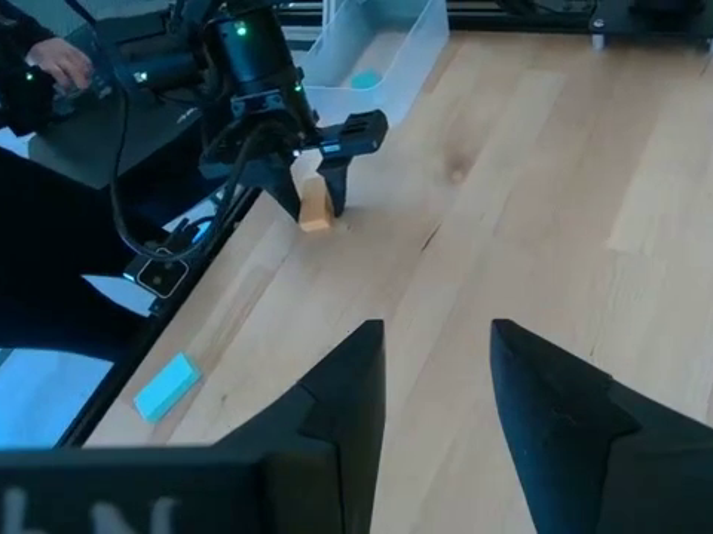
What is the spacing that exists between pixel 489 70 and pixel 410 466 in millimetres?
420

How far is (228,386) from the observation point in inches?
17.74

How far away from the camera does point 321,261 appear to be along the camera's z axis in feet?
1.577

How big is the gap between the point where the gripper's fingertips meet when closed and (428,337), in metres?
0.290

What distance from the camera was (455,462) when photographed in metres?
0.336

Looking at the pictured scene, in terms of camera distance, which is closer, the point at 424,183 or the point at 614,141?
the point at 614,141

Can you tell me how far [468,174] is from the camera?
1.515 feet

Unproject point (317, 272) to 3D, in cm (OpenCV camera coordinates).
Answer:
(-3.8, 0.5, 47.6)

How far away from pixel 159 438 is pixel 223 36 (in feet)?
1.146

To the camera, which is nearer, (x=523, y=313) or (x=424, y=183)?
(x=523, y=313)

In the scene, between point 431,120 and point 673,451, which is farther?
point 431,120

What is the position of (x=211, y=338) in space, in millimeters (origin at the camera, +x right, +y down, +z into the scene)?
(-143, 71, 489)

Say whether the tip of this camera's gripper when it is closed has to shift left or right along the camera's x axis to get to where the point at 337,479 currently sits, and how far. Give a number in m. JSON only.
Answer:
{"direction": "left", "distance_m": 0.021}

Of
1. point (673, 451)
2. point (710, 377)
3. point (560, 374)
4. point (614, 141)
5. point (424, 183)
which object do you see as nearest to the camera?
point (673, 451)

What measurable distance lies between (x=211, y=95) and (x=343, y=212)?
17.2cm

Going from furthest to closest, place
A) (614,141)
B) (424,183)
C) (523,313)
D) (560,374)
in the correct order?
(424,183), (614,141), (523,313), (560,374)

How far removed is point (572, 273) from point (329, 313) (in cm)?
21.4

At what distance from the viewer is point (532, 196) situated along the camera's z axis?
420mm

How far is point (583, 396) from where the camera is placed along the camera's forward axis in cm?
6.7

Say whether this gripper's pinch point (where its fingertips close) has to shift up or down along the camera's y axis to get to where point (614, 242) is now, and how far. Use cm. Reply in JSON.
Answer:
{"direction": "up", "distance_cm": 3.7}

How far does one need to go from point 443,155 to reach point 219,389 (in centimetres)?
31.5

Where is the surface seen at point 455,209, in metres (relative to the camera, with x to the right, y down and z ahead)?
(0.093, -0.054, 0.446)

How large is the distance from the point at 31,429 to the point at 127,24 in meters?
1.792

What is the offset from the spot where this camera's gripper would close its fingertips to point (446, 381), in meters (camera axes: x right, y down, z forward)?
(0.051, 0.071, 0.260)

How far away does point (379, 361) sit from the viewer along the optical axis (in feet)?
0.283

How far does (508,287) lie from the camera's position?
0.386 metres

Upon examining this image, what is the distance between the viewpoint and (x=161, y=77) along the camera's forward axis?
1.193 ft
